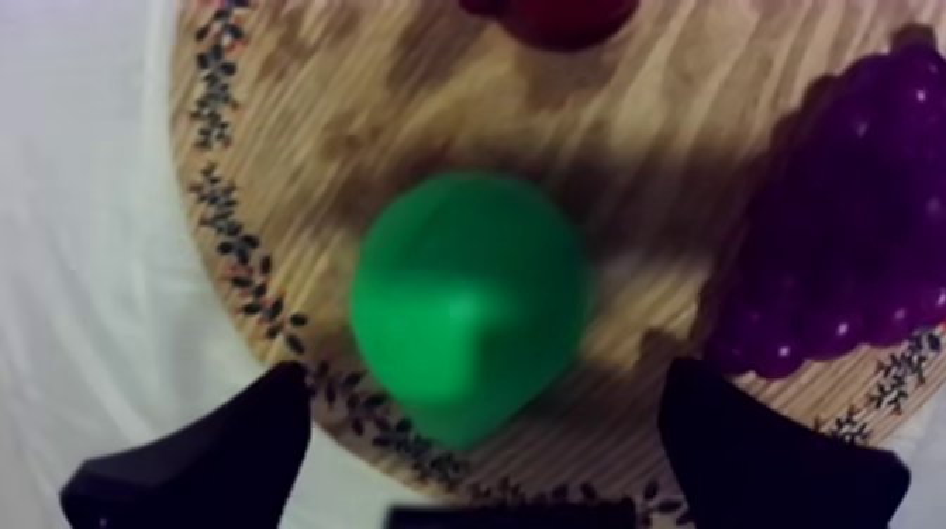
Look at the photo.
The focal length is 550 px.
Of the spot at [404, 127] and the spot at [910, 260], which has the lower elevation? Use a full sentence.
Of the spot at [404, 127] and the spot at [910, 260], the spot at [404, 127] is lower.

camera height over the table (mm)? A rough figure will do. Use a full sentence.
The lens's height over the table is 179 mm.

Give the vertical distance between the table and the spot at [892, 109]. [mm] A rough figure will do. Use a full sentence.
Measured up from the table, the spot at [892, 109] is at 50 mm.

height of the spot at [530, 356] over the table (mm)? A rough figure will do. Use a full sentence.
Measured up from the table, the spot at [530, 356] is at 55 mm.

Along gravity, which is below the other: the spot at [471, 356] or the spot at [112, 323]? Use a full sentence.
Of the spot at [471, 356] and the spot at [112, 323], the spot at [112, 323] is lower.

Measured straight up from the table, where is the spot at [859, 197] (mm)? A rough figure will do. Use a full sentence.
The spot at [859, 197] is 49 mm above the table.

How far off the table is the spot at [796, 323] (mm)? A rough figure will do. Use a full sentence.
The spot at [796, 323] is 39 mm above the table.

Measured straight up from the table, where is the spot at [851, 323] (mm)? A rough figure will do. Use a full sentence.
The spot at [851, 323] is 47 mm above the table.

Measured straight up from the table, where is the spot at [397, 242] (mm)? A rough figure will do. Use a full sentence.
Measured up from the table, the spot at [397, 242] is at 59 mm.

